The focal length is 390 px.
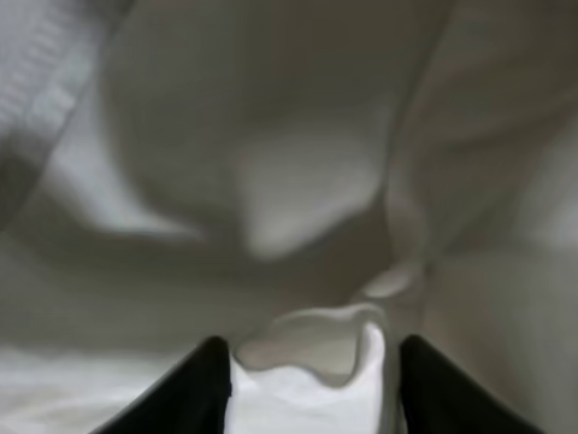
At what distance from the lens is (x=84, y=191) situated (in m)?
0.087

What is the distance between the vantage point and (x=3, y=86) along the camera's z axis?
0.073 m

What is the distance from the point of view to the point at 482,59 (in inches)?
3.29

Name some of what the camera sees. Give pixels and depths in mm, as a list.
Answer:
- white T-shirt [312, 206]: 98 mm

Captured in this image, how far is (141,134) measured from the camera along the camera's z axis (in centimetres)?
8.2

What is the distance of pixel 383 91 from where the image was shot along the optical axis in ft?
0.281

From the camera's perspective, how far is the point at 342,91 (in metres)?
0.084

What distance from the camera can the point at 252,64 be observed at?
0.078 metres

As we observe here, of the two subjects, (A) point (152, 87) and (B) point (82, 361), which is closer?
(A) point (152, 87)

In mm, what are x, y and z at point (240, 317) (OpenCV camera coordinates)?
(-13, 27, 105)

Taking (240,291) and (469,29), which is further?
(240,291)

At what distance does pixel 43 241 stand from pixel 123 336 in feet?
0.095

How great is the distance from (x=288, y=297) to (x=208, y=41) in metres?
0.065

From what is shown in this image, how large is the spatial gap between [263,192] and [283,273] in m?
0.024

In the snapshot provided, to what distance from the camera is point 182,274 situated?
10.0cm

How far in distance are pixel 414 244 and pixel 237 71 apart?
64mm

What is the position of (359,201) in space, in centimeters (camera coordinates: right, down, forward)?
(1.8, -0.4, 9.9)
